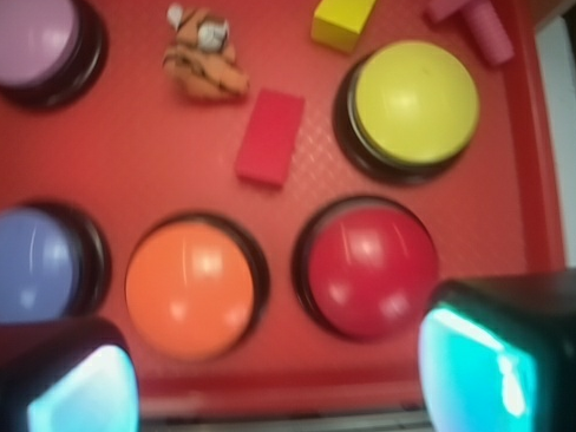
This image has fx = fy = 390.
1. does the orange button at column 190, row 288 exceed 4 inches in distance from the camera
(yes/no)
yes
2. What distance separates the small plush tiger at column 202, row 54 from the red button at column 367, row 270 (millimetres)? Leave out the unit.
155
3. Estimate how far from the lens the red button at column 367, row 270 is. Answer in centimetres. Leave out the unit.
21.3
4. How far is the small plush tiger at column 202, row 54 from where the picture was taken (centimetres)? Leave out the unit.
22.1
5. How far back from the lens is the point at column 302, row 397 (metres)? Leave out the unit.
0.229
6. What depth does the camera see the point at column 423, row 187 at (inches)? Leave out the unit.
9.8
